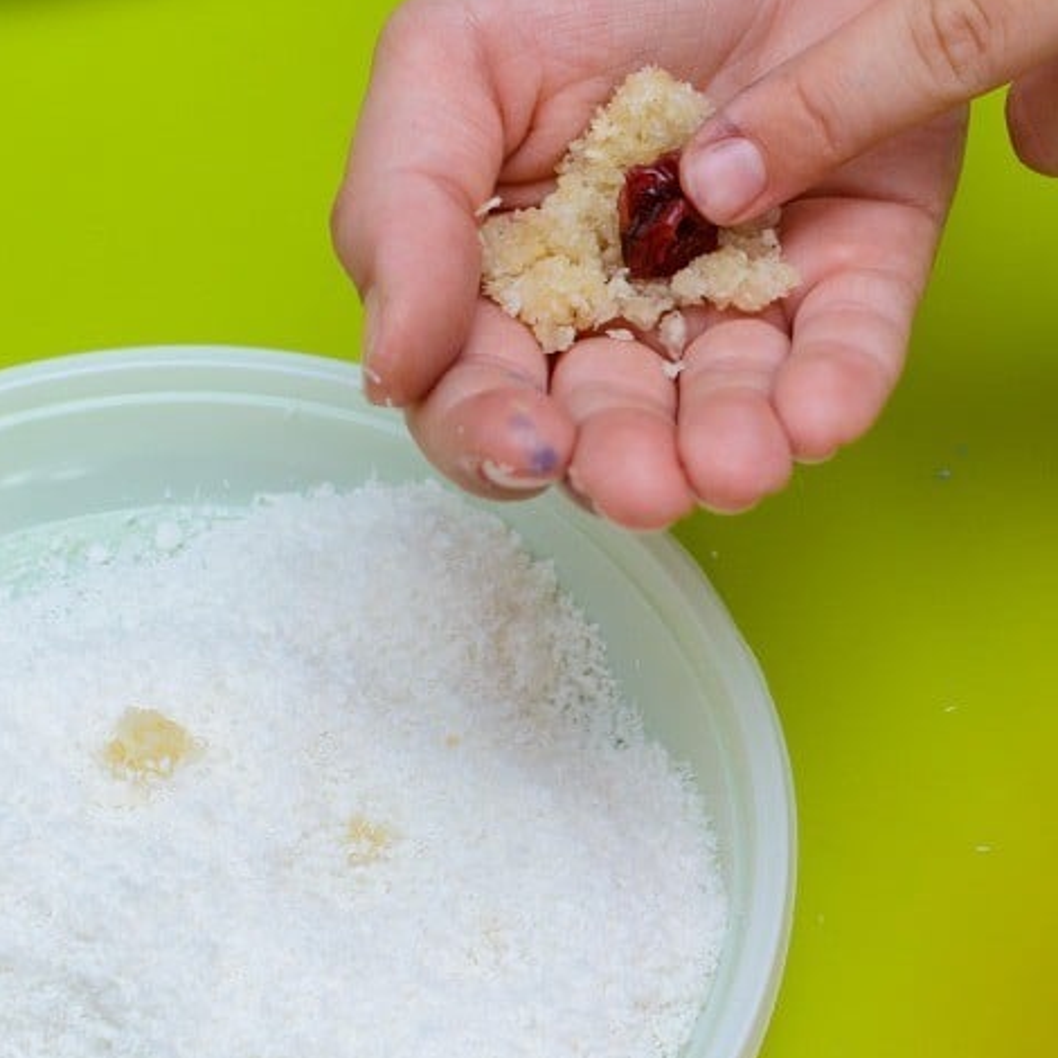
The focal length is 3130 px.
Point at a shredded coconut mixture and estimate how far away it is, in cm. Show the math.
Location: (586, 235)
Edges: (485, 293), (768, 221)
Apparent span = √((768 − 485)² + (293 − 221)²) = 292 px
Actual span ≈ 3.5 cm
Depth = focal length × actual span ÷ apparent span = 3130 × 3.5 ÷ 292 = 37.5 cm
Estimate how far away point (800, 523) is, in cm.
42.4
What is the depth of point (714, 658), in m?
0.392
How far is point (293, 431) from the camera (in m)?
0.422
